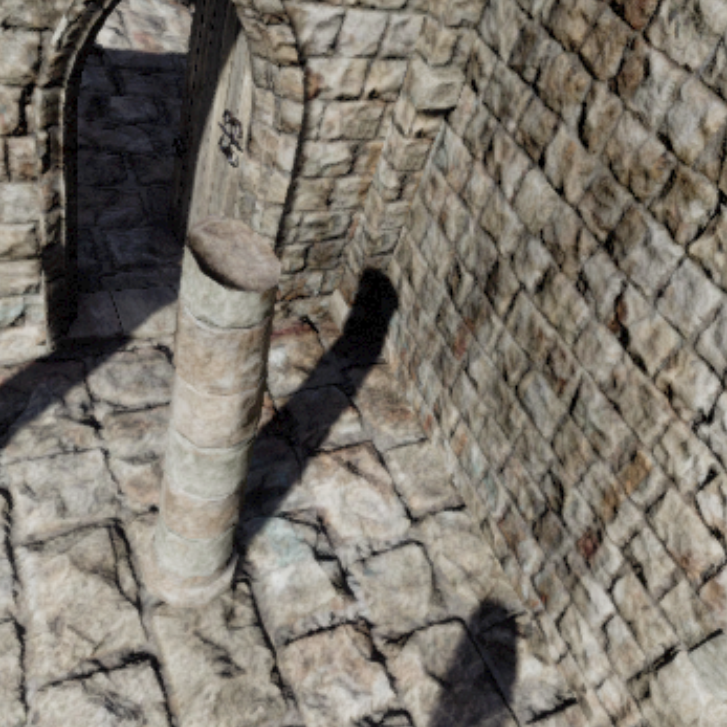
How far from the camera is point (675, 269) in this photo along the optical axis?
4.18m

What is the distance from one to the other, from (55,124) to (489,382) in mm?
4213

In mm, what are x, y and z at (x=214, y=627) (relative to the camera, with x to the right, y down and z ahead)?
(-1151, 2082, 5521)

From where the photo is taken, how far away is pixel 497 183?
5735 mm

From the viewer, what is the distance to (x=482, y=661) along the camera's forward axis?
582 cm

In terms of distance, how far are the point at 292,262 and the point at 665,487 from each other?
457cm

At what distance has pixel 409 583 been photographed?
616 centimetres

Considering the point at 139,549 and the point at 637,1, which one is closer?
the point at 637,1

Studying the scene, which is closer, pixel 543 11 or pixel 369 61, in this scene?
pixel 543 11

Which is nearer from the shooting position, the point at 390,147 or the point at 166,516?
the point at 166,516

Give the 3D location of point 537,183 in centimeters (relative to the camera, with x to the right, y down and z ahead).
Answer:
(141, -145, 522)

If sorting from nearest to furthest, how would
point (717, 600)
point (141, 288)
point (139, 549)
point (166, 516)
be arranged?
point (717, 600) → point (166, 516) → point (139, 549) → point (141, 288)

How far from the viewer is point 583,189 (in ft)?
15.9

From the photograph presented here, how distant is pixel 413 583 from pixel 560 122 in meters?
4.17

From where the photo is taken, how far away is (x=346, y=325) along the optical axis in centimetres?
799

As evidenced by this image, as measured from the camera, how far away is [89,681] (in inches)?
200

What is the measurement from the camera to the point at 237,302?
3.45m

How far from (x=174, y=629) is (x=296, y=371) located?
9.88 ft

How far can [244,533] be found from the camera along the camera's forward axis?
20.1 ft

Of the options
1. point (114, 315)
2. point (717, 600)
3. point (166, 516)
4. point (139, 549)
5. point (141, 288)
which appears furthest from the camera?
point (141, 288)

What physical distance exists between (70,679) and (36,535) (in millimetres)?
1236

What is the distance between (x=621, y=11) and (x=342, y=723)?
5.57 m

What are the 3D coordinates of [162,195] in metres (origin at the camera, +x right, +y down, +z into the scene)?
(-2.65, -2.26, 9.18)
